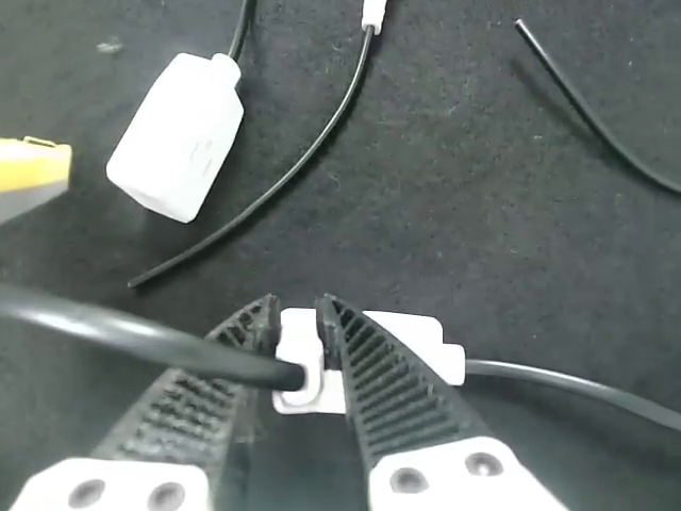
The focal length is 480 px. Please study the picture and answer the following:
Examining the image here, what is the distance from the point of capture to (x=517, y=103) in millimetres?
171

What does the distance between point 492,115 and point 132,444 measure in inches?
5.85

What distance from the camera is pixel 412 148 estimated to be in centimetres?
16.9

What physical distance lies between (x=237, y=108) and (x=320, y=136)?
30 mm

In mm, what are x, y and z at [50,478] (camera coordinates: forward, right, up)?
(73, -43, -35)

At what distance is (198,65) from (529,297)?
129 millimetres

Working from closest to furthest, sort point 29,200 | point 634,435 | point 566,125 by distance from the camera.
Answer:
1. point 29,200
2. point 634,435
3. point 566,125

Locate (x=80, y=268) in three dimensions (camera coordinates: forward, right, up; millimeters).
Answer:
(167, -88, -7)

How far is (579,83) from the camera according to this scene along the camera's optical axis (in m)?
0.17

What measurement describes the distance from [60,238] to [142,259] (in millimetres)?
31

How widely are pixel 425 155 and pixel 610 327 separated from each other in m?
0.08

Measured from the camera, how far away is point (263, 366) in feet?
0.31

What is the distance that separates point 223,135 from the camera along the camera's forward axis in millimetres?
165

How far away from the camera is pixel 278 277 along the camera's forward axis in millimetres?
162

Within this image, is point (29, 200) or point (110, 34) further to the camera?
point (110, 34)

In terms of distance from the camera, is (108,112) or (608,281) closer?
(608,281)

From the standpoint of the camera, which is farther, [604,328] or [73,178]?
[73,178]

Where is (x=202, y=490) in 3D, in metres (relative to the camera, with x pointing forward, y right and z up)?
(0.072, -0.020, -0.036)

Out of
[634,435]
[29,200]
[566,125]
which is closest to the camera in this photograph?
[29,200]

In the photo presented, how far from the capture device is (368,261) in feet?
0.53

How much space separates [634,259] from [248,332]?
126mm

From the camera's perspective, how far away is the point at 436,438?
84mm

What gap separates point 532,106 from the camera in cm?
17.0
